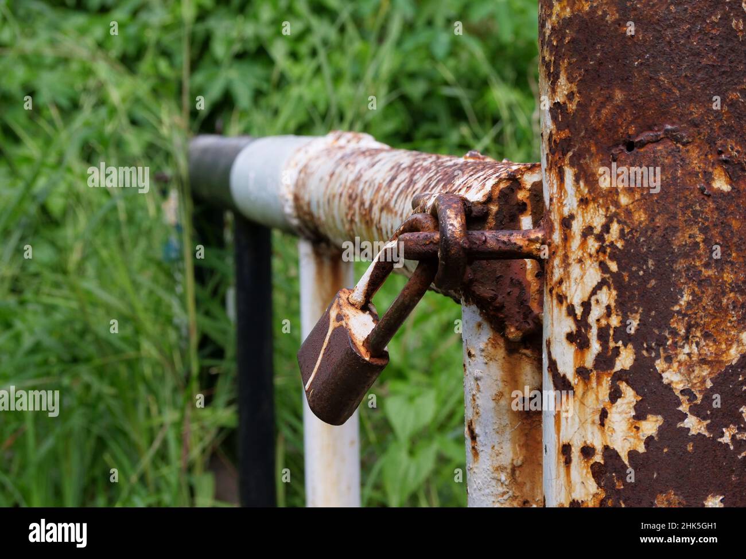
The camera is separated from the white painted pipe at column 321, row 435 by 28 inches.
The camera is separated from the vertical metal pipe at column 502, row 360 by 19 inches.
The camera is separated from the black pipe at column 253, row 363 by 34 inches.
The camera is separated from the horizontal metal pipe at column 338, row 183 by 24 inches.
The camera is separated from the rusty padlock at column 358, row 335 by 18 inches.
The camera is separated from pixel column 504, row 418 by 19 inches.
